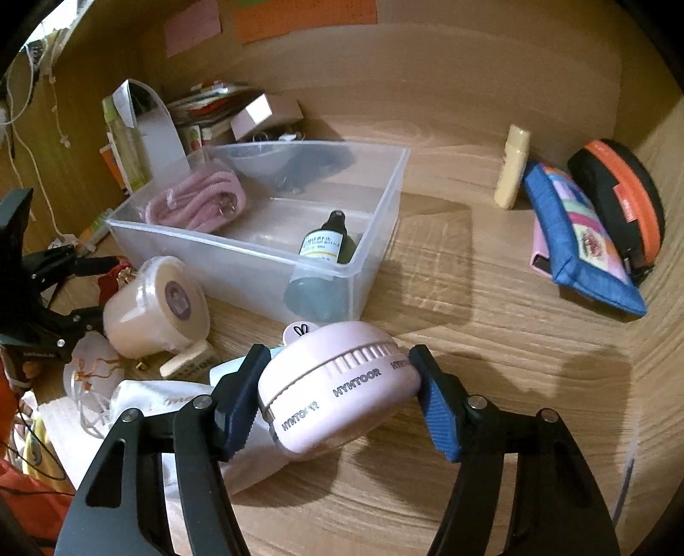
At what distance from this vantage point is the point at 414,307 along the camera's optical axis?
18.4cm

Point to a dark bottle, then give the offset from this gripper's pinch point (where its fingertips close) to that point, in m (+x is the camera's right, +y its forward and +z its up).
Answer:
(329, 244), offset (-0.007, 0.037, 0.062)

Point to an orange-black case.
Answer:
(620, 197)

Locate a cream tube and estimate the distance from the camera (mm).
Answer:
(513,166), 218 mm

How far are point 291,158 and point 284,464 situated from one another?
0.869 ft

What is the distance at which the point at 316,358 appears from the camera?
0.259ft

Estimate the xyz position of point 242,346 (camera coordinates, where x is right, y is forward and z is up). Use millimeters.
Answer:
(-67, 172, -43)

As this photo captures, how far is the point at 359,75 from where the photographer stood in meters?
0.252

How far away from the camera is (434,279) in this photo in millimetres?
199

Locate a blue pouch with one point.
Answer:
(577, 239)

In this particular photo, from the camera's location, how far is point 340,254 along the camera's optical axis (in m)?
0.161

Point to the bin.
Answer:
(256, 244)

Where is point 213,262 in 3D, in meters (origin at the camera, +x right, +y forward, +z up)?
(-0.079, 0.155, 0.014)

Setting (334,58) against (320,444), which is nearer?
(320,444)

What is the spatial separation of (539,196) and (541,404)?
0.616ft

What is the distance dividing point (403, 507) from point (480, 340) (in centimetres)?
11.8

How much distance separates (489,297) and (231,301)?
0.201 meters

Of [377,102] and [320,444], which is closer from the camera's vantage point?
[320,444]

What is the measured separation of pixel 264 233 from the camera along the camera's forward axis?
0.255 m

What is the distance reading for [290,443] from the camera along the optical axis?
0.225ft

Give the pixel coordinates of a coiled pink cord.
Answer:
(196, 205)

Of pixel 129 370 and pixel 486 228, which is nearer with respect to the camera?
pixel 129 370

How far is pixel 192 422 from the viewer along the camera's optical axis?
6.2cm
